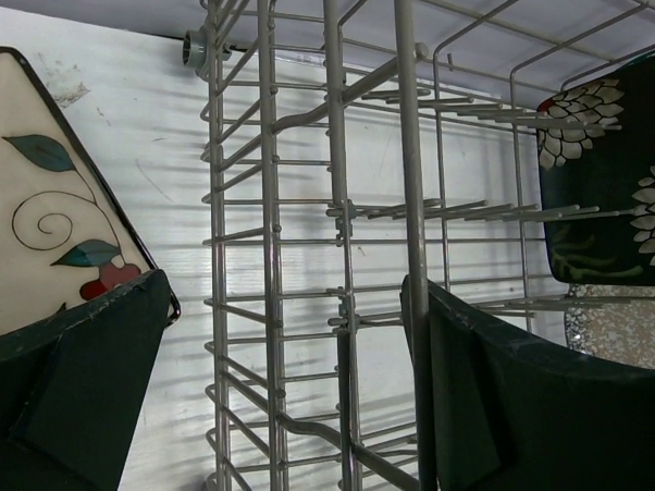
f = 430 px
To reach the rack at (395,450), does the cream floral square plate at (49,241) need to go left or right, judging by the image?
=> right
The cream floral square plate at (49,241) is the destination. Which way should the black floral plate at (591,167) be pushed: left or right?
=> left
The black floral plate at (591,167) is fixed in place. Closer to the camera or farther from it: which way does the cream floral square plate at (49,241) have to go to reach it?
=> farther
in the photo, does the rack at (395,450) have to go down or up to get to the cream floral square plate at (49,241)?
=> up
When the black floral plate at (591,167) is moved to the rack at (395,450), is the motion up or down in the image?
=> down
